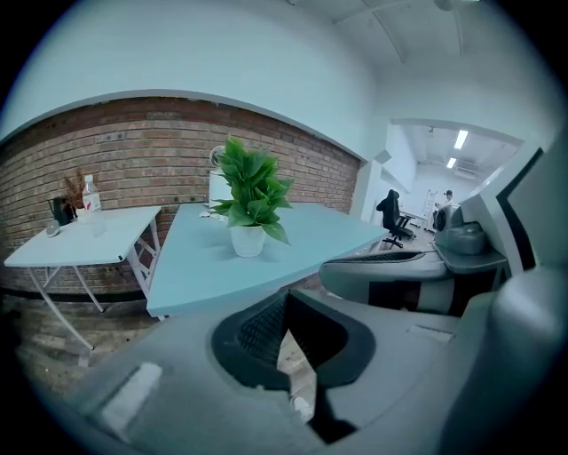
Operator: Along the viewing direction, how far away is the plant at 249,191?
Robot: Approx. 28cm.
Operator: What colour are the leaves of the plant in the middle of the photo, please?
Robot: Green
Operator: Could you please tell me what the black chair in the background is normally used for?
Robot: Sitting on
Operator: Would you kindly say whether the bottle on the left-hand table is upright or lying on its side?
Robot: Upright
